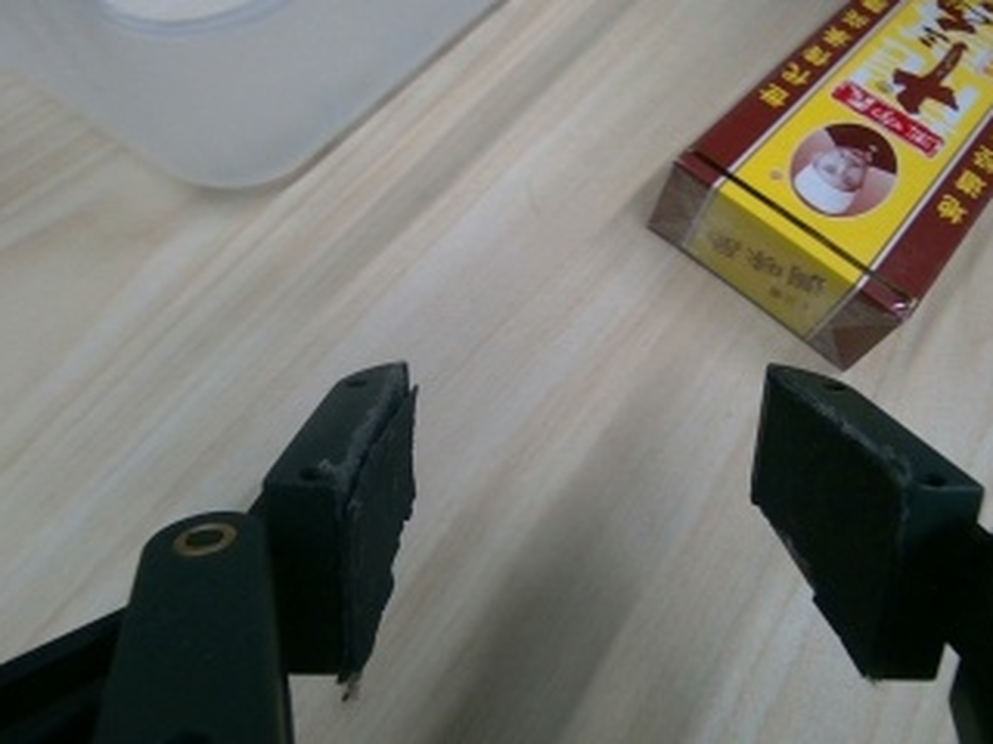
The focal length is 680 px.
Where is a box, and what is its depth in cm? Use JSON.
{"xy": [830, 190], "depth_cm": 14.9}
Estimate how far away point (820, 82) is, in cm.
16.5
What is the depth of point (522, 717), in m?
0.12
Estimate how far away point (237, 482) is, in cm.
13.1
